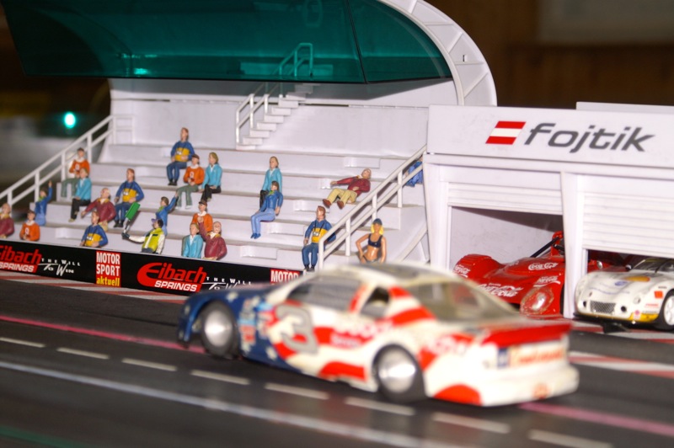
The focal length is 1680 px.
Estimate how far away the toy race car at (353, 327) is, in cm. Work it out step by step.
Opposite edges: (178, 324), (569, 339)
Actual size ~ 19.3 cm
Size in pixels = sqrt((569 - 178)**2 + (339 - 324)**2) = 391 px
Depth = focal length * actual size / size in pixels = 1680 * 19.3 / 391 = 82.9 cm
